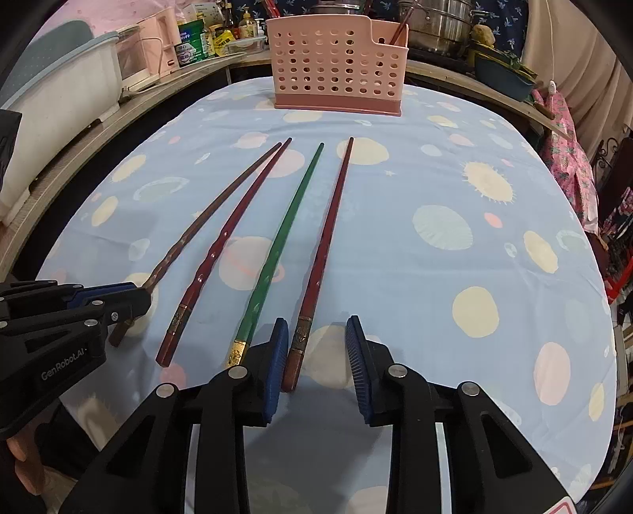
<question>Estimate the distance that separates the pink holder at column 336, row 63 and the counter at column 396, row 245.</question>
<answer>26 centimeters</answer>
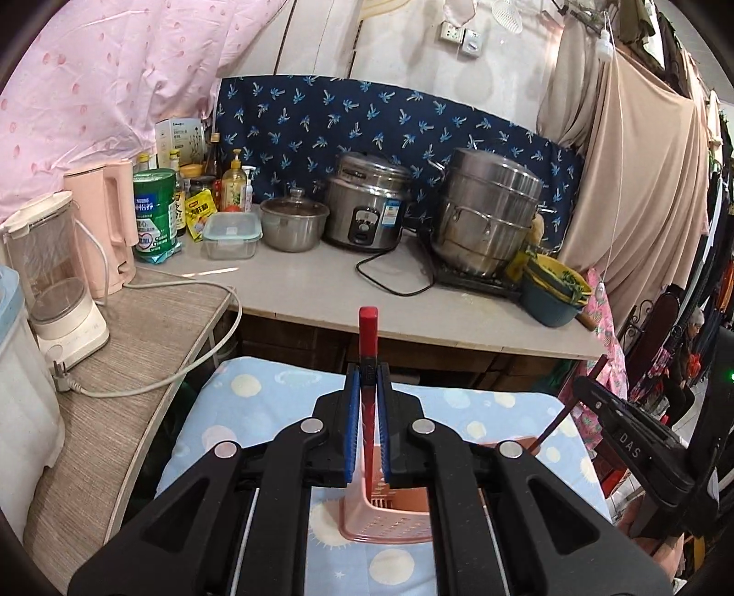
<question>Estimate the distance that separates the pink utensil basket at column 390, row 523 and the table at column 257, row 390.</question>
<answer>28 centimeters</answer>
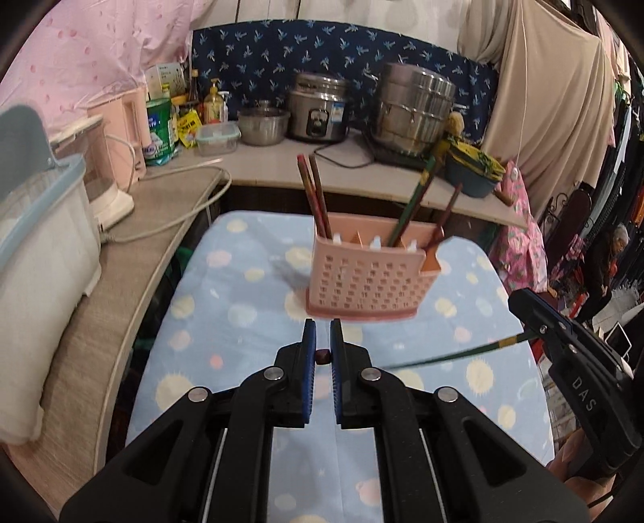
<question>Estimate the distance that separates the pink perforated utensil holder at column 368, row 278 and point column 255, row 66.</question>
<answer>108 centimeters</answer>
